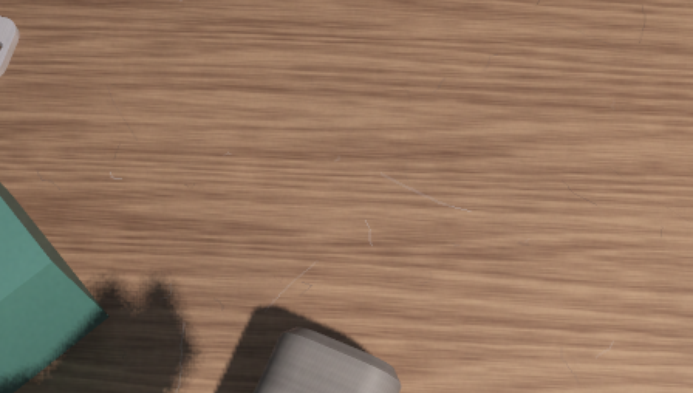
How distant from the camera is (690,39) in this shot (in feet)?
0.872

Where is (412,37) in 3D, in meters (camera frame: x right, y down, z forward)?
(0.019, -0.046, 0.269)

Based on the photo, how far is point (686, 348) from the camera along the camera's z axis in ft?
0.760

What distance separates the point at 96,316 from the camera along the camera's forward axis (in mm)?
234

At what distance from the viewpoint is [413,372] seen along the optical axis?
0.760 ft

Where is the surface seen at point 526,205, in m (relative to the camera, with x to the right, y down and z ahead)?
(0.049, 0.002, 0.248)

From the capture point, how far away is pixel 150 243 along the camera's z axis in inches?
9.71

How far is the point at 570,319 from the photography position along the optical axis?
23.6 cm

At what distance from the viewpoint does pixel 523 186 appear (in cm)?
25.0

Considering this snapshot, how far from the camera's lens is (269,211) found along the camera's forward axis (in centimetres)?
24.9

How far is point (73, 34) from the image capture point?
272 mm
